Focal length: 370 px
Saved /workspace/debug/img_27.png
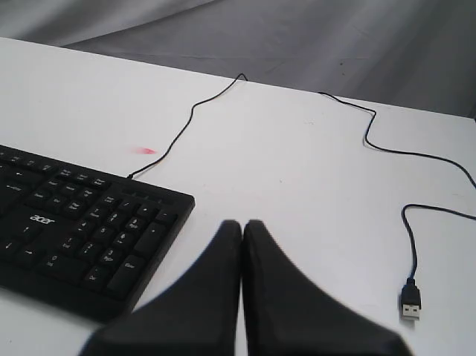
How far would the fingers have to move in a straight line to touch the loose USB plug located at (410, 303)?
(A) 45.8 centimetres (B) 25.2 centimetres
B
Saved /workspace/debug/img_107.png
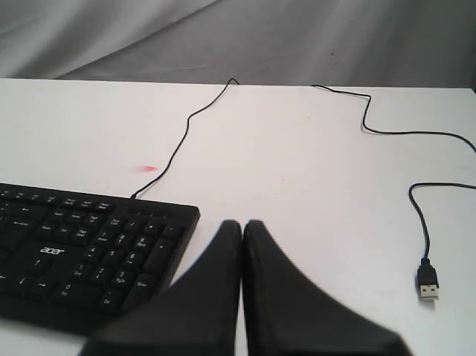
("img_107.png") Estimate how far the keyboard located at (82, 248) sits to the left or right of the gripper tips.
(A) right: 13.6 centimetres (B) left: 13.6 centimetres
B
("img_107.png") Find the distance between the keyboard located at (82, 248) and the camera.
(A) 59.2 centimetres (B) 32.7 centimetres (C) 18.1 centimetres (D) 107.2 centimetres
B
